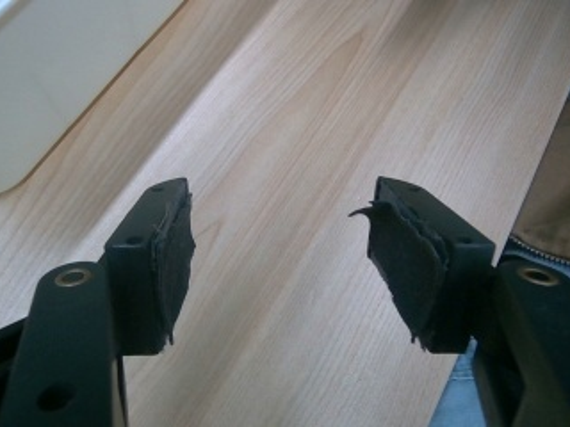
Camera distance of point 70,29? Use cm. Roughly 14.8 cm from the viewpoint.
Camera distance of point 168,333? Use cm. Roughly 8.2 cm from the viewpoint.
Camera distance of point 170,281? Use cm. Roughly 8.4 cm from the viewpoint.
